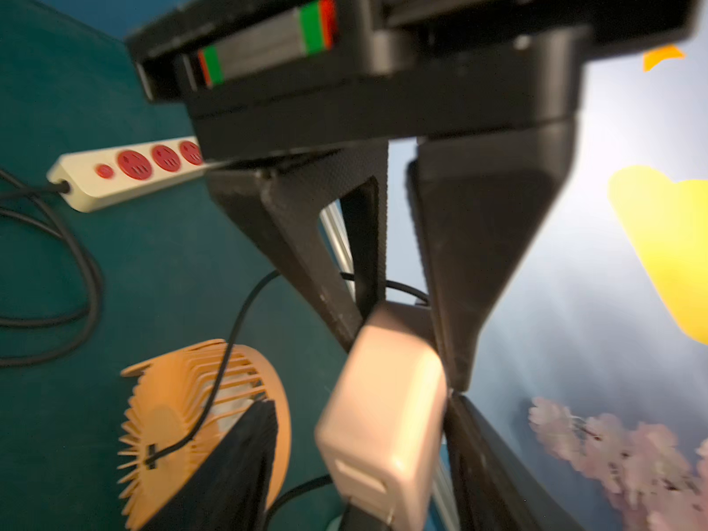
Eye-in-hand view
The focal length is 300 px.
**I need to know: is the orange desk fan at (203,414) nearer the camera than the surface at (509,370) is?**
yes

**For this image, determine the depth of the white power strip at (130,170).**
35.9cm

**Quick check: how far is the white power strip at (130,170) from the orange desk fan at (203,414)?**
29.3cm

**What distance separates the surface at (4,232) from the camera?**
25.3cm

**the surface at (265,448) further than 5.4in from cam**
no

